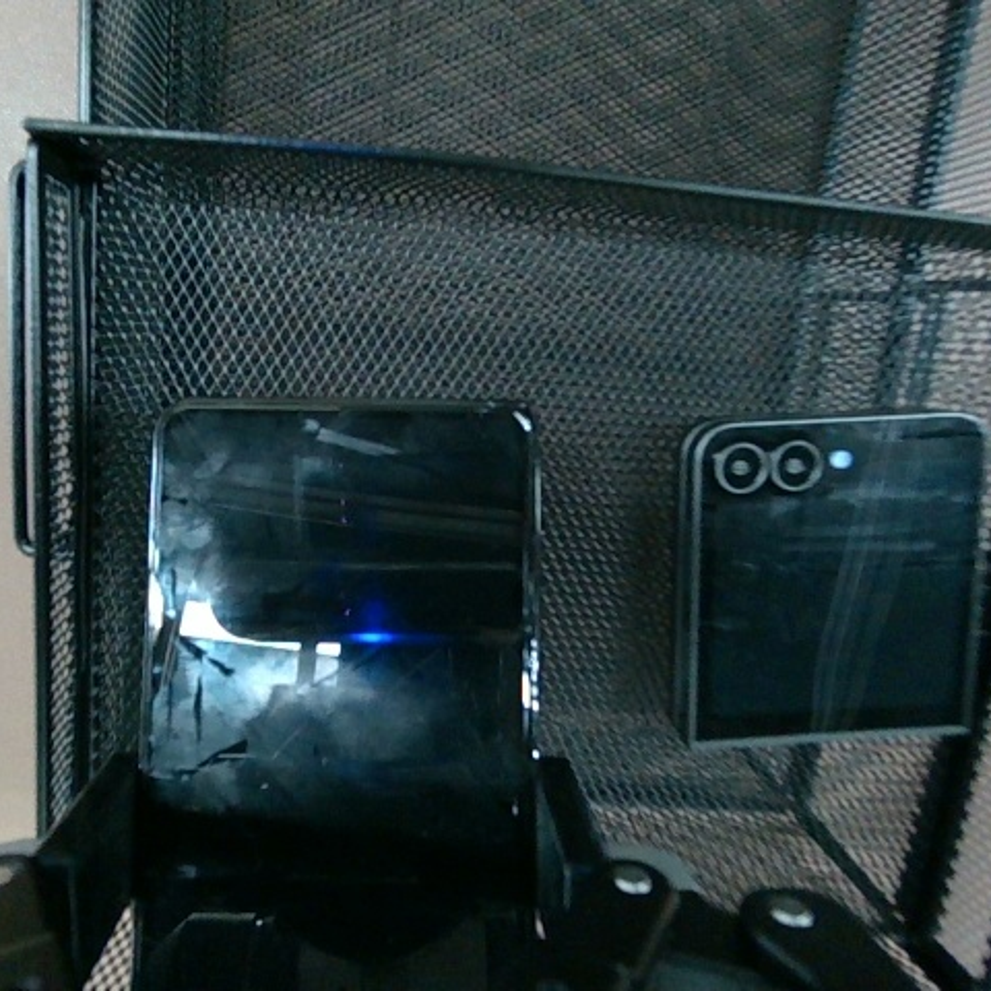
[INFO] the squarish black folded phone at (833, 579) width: 2.9 inches.
